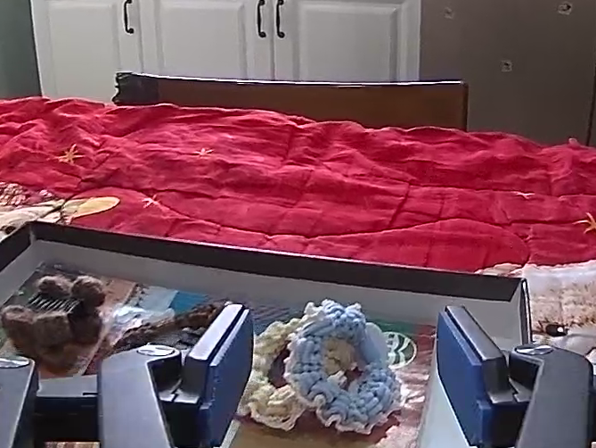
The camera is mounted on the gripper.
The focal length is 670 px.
Operator: To pick up the blue scrunchie at pixel (363, 404), how wide is it across?
Robot: Close to 59 millimetres.
Operator: i need the depth for the blue scrunchie at pixel (363, 404)
Robot: The camera is 288 millimetres from the blue scrunchie at pixel (363, 404).
